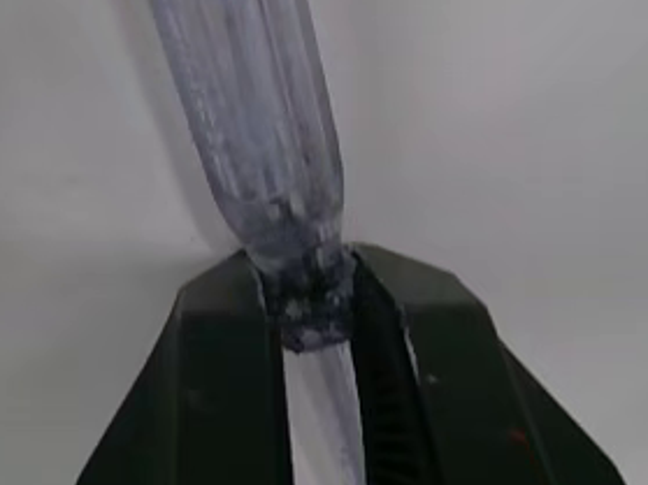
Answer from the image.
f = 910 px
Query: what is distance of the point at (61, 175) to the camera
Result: Approximately 92 mm.
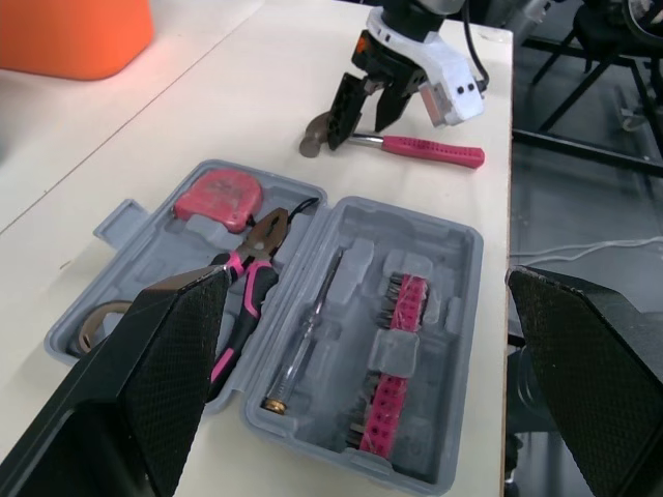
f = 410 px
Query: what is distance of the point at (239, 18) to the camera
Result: Approximately 610 mm.
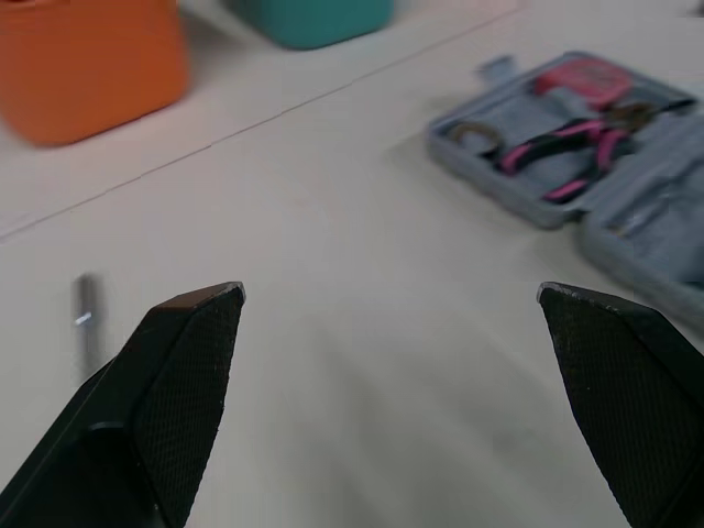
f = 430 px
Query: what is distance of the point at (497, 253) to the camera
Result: Approximately 254 mm.
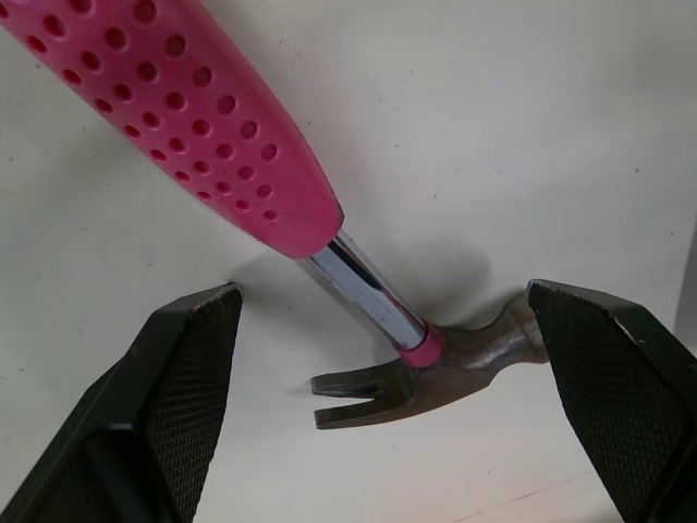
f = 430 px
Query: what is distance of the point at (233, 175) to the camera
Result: Approximately 75 mm.
